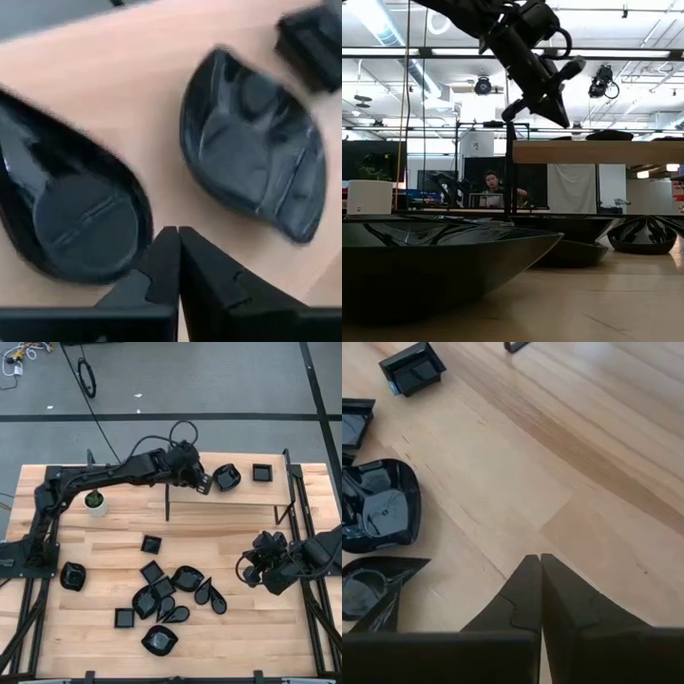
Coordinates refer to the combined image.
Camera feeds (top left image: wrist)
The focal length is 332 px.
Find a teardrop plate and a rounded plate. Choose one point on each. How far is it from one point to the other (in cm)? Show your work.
Teardrop plate: at (50, 194), depth ≈ 12.7 cm
Rounded plate: at (254, 143), depth ≈ 16.8 cm
Gap across the image ≈ 9.5 cm
Depth gap = 16.8 - 12.7 = 4.1 cm
Total distance = √(gap across the image² + depth gap²) = √(9.5² + 4.1²) = 10.3 cm
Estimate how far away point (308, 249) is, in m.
0.180
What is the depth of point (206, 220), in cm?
16.4
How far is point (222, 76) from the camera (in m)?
0.171
